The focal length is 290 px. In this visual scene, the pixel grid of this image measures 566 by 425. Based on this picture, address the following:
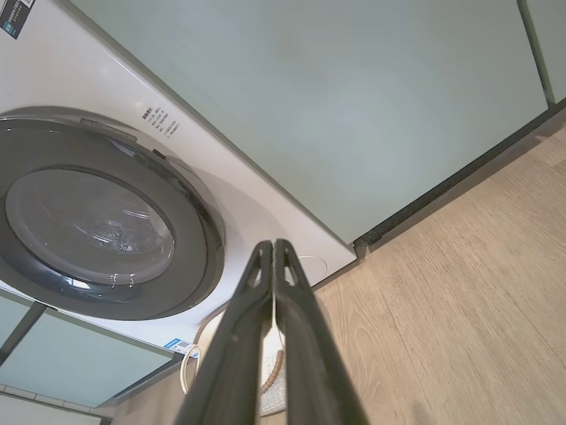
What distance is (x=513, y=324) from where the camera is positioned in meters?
0.42

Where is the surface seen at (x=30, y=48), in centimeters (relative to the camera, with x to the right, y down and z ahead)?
(-31.4, -20.4, 33.6)

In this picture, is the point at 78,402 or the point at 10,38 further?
the point at 78,402

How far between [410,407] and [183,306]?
1.534 ft

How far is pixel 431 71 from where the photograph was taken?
41.7cm

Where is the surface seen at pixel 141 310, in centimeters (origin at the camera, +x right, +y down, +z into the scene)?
(-31.8, 21.9, 63.7)

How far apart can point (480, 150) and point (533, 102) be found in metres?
0.10

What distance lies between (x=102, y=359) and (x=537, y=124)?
1.19 meters

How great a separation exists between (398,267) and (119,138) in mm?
552

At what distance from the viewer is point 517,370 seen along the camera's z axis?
1.263ft

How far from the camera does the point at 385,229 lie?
2.078ft

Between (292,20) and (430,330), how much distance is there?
517 millimetres

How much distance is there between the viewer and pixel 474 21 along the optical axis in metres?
0.38

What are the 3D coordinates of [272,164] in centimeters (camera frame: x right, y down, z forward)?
(-1.9, -7.9, 47.8)

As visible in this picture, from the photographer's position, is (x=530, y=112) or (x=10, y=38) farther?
(x=530, y=112)

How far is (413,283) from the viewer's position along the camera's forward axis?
56.1 centimetres

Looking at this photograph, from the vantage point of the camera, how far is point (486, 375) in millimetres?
405

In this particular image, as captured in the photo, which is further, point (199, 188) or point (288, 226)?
point (288, 226)

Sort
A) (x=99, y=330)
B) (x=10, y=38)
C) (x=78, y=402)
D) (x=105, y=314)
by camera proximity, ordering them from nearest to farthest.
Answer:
(x=10, y=38) < (x=105, y=314) < (x=99, y=330) < (x=78, y=402)

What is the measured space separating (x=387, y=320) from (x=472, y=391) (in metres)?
0.17

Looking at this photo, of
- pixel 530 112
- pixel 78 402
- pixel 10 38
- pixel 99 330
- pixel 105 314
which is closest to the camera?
pixel 10 38

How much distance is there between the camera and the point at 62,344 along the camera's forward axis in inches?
29.88

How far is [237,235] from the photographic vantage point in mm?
566
